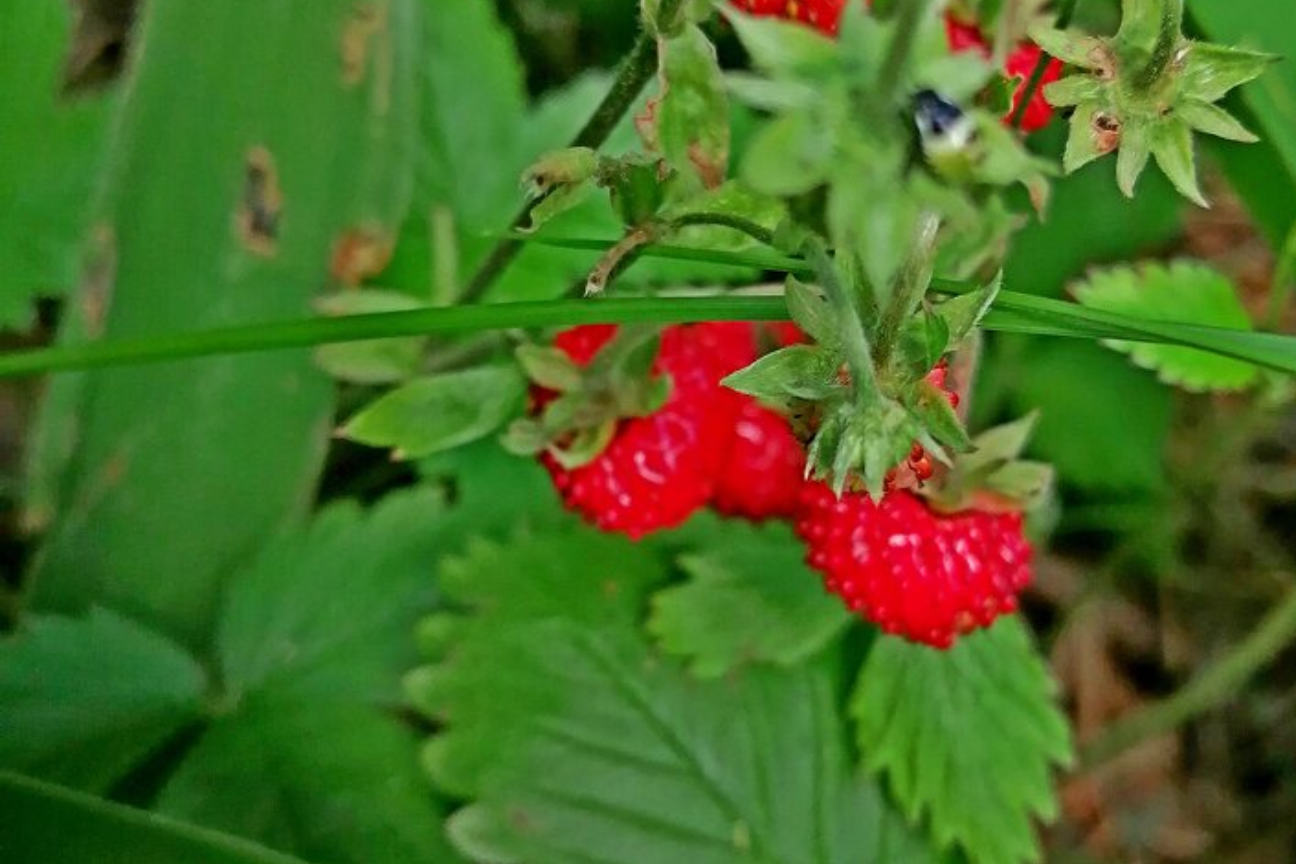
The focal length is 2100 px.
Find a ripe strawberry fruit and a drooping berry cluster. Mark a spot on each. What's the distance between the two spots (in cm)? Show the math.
Ripe strawberry fruit: at (915, 562), depth ≈ 11.8 cm
Drooping berry cluster: at (771, 481), depth ≈ 12.8 cm
Difference across the image ≈ 0.9 cm
Depth difference = 12.8 - 11.8 = 1.0 cm
Distance = sqrt(difference across the image^2 + depth difference^2) = sqrt(0.9^2 + 1.0^2) = 1.3 cm
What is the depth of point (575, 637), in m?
0.139
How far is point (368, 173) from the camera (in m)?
0.140
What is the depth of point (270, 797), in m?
0.133
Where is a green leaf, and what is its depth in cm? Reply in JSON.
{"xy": [237, 169], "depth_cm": 13.7}
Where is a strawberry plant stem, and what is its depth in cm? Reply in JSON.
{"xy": [619, 90], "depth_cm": 10.7}
